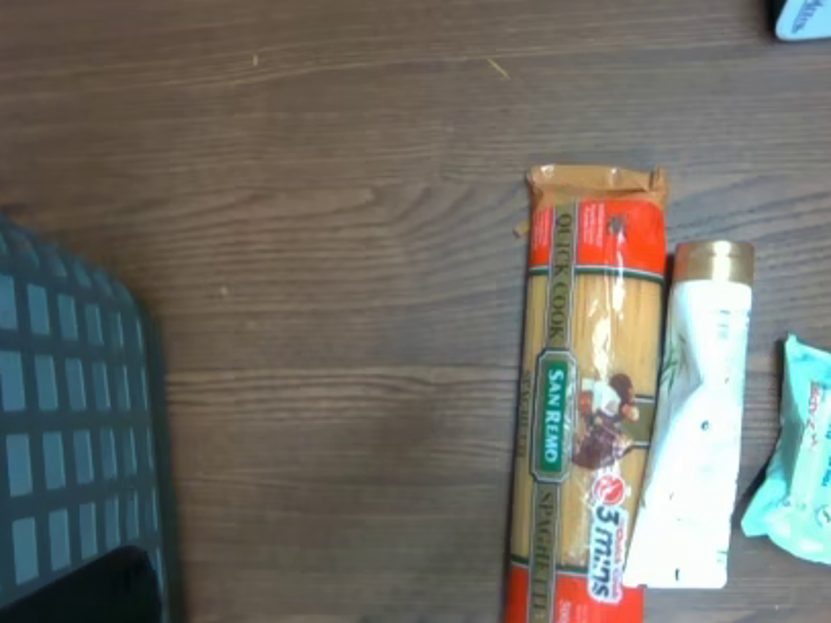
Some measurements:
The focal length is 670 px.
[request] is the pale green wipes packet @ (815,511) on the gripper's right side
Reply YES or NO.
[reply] YES
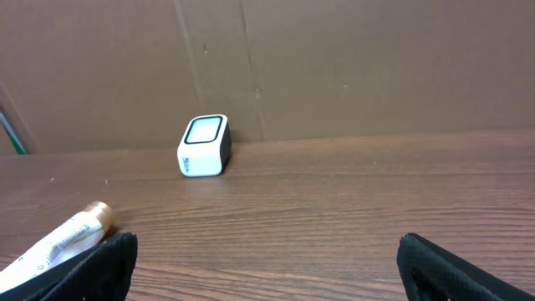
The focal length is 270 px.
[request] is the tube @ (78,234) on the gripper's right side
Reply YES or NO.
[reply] NO
